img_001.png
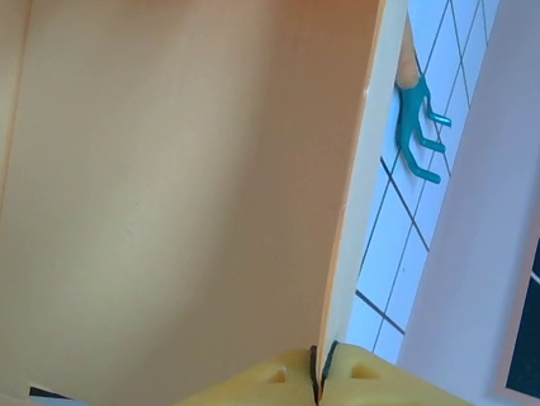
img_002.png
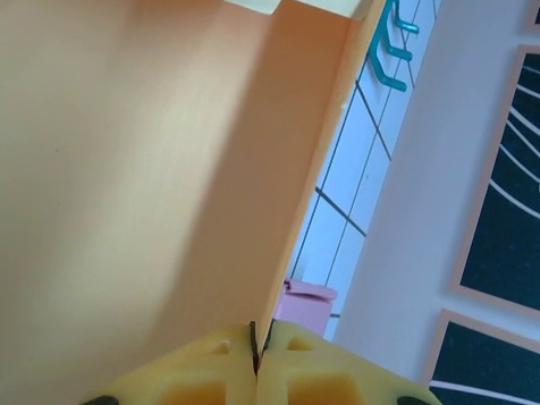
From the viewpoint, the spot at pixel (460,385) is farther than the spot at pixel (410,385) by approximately 44 centimetres.
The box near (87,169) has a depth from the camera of 12 centimetres.
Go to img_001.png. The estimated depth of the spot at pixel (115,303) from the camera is 14 centimetres.
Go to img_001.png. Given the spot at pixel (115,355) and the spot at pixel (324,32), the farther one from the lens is the spot at pixel (115,355).
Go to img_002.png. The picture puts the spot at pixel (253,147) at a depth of 12 centimetres.
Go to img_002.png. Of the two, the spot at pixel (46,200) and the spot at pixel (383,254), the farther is the spot at pixel (383,254).
